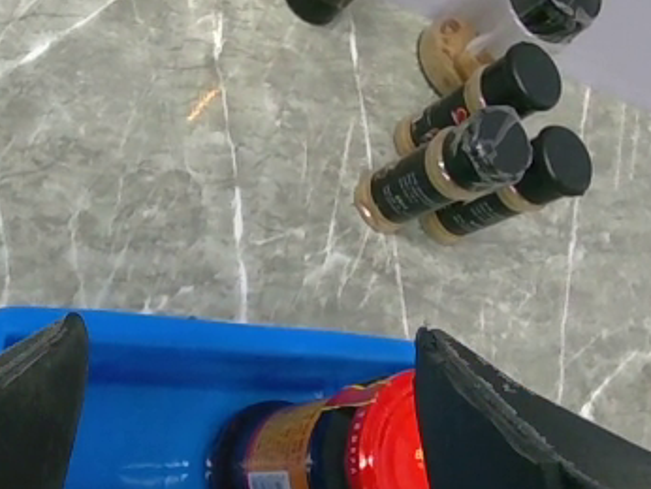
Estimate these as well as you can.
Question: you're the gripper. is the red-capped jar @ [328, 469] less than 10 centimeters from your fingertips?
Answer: no

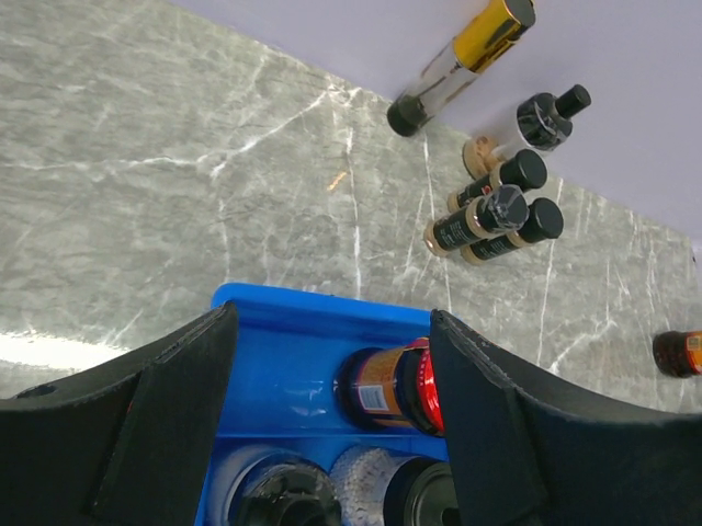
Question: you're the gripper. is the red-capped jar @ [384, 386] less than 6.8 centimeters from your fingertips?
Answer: no

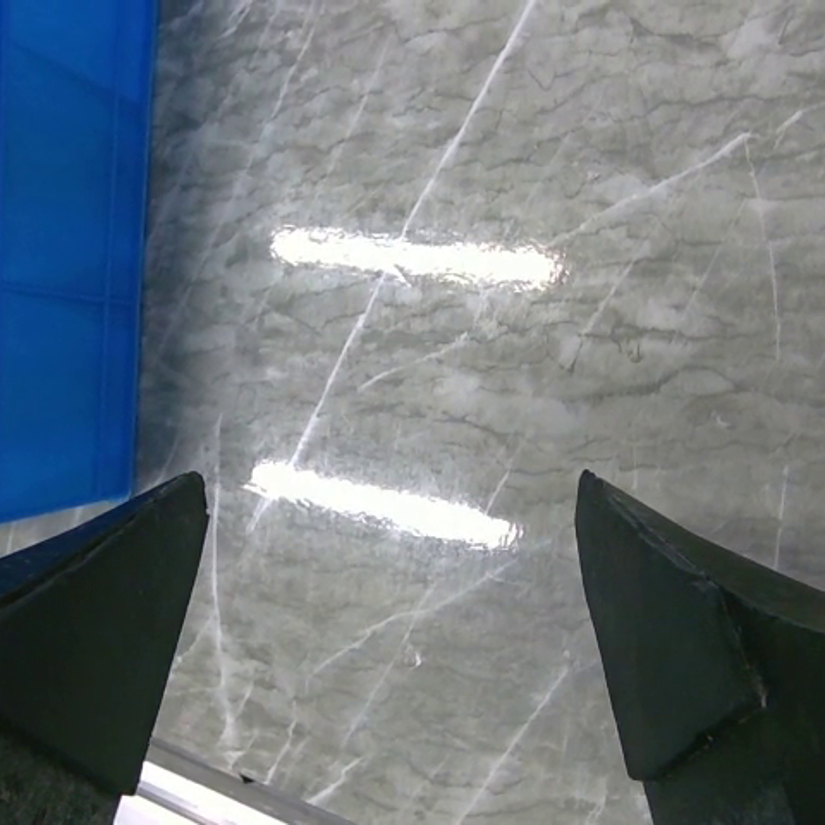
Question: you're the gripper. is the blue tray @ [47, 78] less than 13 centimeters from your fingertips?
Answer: no

